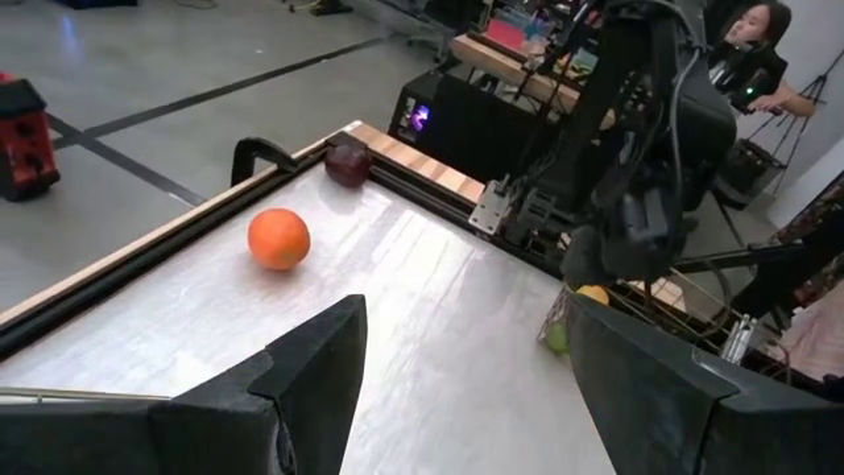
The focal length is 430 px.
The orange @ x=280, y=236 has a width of 2.7 inches.
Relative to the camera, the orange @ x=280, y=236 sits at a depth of 19.6 inches.
